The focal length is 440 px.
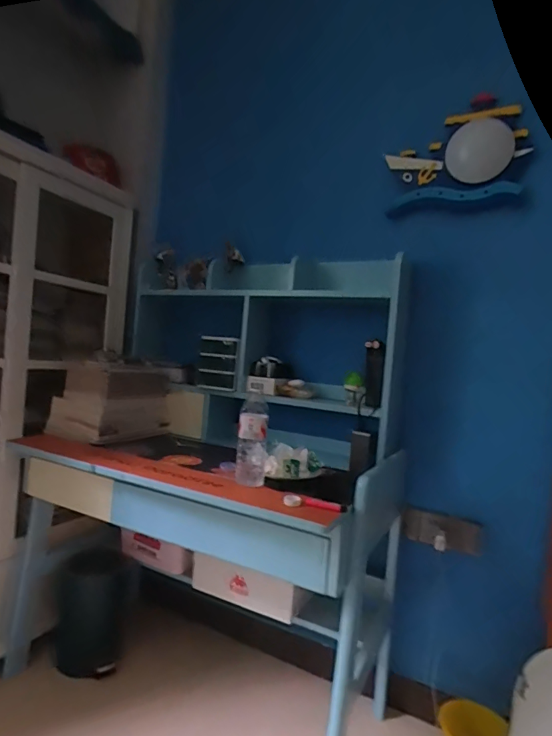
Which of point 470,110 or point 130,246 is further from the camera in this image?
point 130,246

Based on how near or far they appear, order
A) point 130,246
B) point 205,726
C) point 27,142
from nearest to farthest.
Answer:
point 27,142 → point 205,726 → point 130,246

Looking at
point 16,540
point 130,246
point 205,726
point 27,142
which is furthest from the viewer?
point 130,246

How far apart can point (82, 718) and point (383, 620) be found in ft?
2.798

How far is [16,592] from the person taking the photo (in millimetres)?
1315

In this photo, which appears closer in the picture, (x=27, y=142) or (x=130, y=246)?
(x=27, y=142)

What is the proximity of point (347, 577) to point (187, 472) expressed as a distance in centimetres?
43.5

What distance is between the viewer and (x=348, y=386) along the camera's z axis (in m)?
1.246

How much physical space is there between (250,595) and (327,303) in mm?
863

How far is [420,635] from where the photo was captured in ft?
4.076

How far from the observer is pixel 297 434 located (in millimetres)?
1344

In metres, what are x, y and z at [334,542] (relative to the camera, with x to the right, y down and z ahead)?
(0.114, 0.339, 0.861)

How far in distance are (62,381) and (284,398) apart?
70.3 centimetres

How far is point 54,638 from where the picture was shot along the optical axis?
4.425ft

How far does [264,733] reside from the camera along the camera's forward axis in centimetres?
116.5

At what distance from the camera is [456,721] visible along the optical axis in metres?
1.143

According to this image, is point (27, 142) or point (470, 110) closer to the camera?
point (27, 142)

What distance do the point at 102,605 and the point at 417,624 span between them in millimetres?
959

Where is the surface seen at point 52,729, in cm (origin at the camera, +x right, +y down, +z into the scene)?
(-57.3, 92.6, 113.7)

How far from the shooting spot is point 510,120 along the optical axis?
1.166 metres

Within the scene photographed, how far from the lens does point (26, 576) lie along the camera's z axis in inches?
52.71

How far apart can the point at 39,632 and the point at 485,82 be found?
1988 millimetres

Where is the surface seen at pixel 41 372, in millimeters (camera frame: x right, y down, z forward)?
(-724, 13, 1371)
